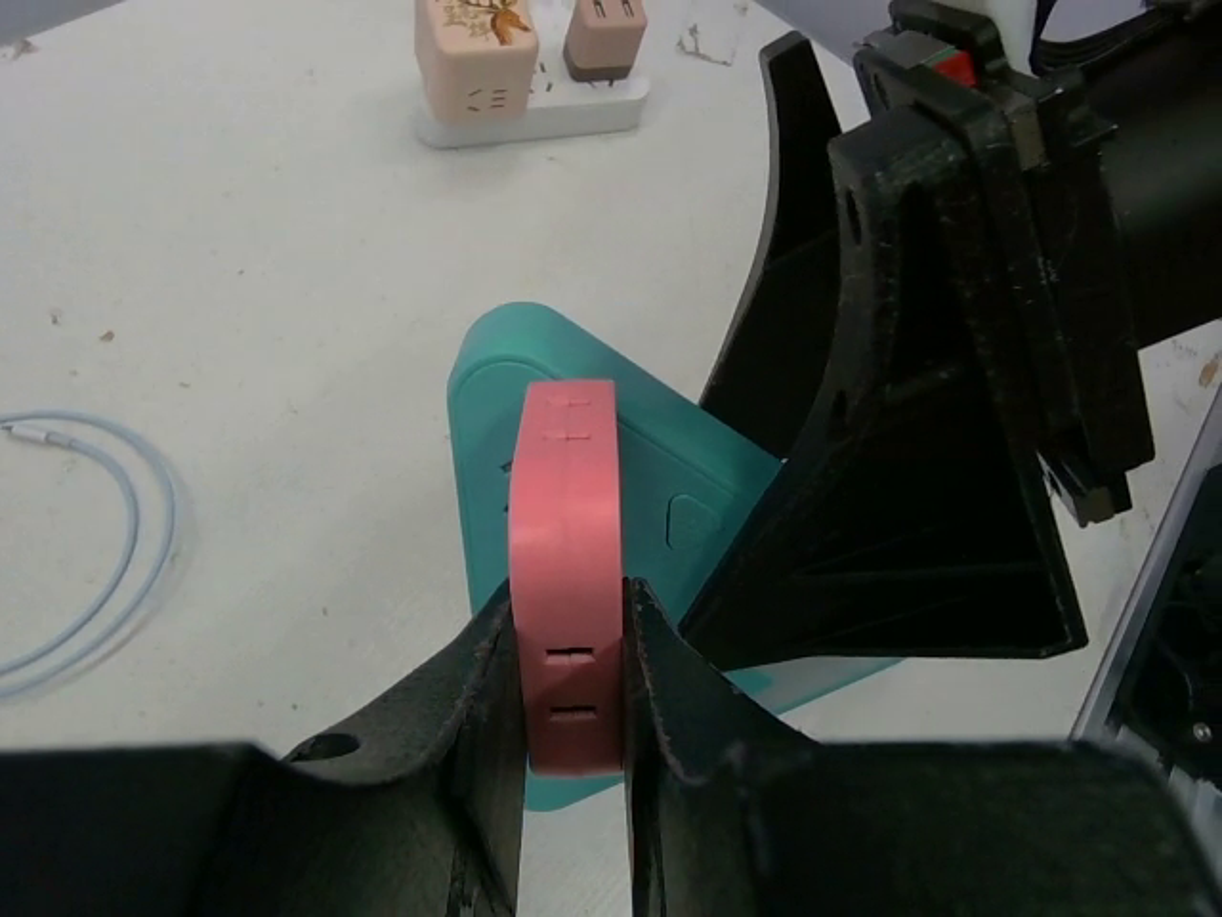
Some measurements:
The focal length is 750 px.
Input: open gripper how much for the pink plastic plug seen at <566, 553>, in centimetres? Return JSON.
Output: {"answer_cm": 1.7}
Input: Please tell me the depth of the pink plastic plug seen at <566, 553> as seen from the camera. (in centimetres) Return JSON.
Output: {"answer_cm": 11.1}
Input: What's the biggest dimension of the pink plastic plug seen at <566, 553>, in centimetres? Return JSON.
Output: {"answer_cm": 6.8}
